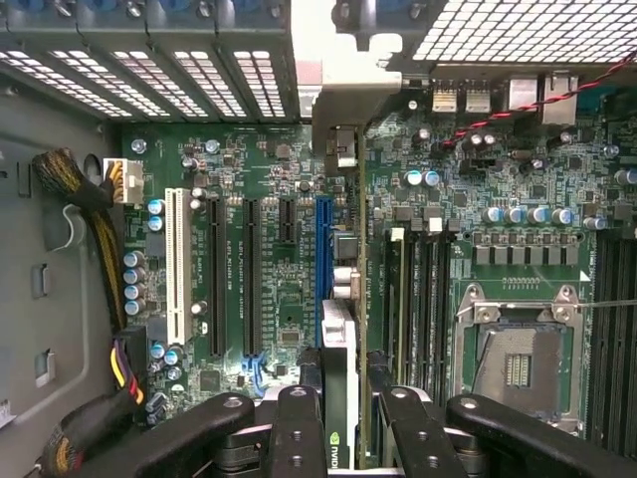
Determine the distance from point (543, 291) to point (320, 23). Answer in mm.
197 mm
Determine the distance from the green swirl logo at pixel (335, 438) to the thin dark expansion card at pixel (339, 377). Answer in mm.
19 mm
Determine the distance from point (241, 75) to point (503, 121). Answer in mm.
148 mm
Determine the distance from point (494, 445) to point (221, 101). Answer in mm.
169 mm
